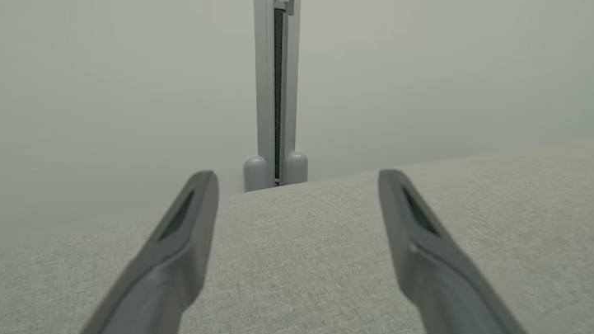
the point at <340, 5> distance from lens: 626 mm.
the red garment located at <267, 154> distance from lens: No red garment visible.
